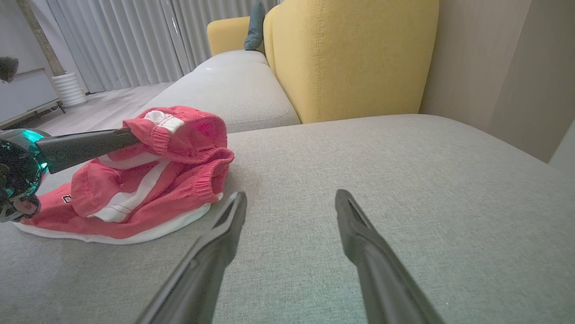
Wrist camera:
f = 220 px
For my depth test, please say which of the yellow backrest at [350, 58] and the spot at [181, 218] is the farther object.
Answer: the yellow backrest at [350, 58]
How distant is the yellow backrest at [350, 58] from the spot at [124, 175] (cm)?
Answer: around 49.0cm
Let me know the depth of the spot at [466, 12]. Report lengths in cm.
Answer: around 43.4cm
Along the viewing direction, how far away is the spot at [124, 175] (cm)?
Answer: around 23.2cm
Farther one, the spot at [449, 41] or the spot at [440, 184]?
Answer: the spot at [449, 41]
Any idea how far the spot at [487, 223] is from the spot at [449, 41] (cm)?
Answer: around 49.0cm
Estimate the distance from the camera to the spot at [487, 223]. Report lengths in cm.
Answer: around 19.7cm
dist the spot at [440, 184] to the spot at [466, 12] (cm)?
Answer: around 44.6cm
